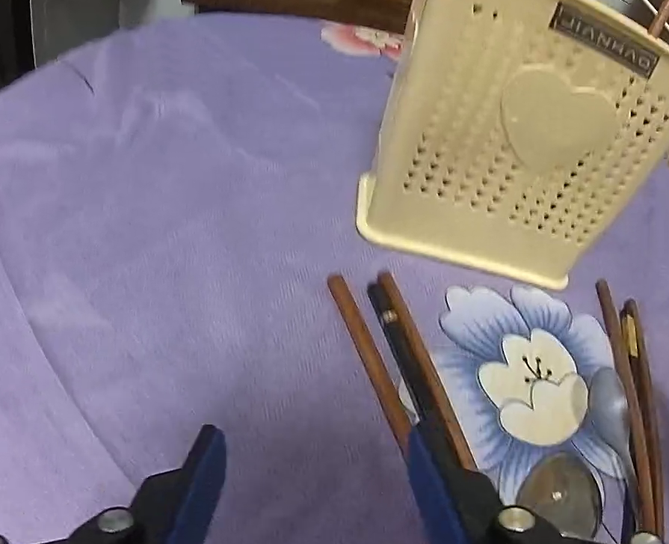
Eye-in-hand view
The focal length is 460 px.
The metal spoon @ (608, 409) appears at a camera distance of 198 millimetres.
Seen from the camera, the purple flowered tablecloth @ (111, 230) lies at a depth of 210 millimetres.
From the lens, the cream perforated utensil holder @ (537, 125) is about 180 millimetres away.
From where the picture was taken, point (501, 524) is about 69 millimetres away.
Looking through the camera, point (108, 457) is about 138 millimetres away.
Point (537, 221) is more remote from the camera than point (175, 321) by 38 millimetres.
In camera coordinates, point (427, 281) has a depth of 231 millimetres.
